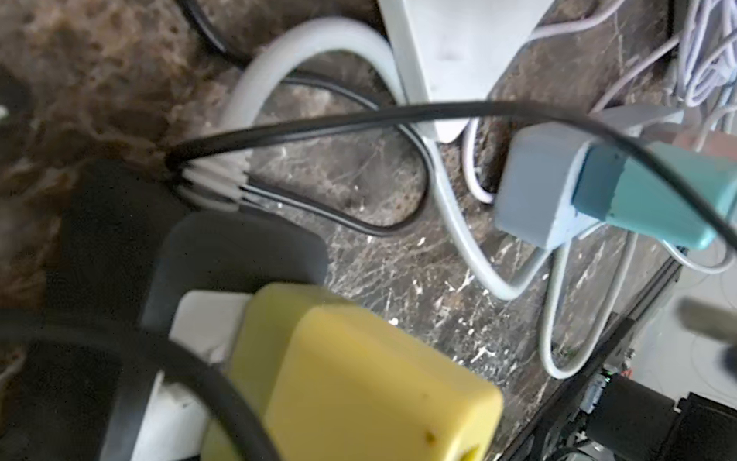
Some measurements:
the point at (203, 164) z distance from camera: 103mm
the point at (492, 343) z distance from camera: 308mm
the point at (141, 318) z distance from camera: 82mm
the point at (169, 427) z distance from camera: 93mm
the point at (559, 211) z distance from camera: 220mm
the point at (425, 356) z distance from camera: 92mm
